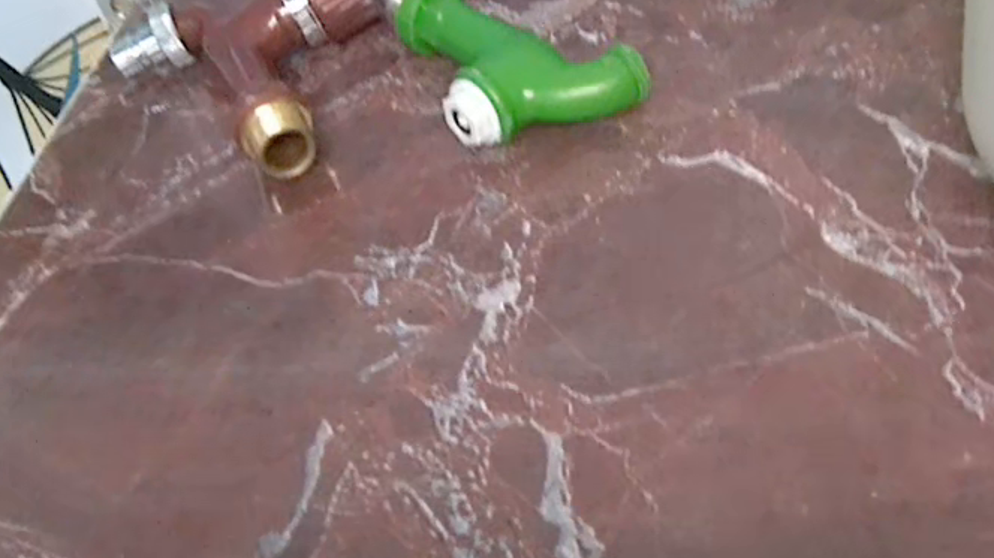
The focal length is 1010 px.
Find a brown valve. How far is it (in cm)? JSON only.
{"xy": [324, 5], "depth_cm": 37.7}
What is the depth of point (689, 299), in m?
0.287
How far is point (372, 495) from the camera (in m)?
0.262
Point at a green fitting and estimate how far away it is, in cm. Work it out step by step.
Location: (514, 86)
Edge pixels: (487, 145), (528, 33)
Size in the image = sqrt((528 - 487)**2 + (145 - 33)**2) = 119 px
Actual size ~ 4.0 cm
Distance from the camera = focal length * actual size / size in the image = 1010 * 4.0 / 119 = 33.9 cm
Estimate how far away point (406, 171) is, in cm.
34.5
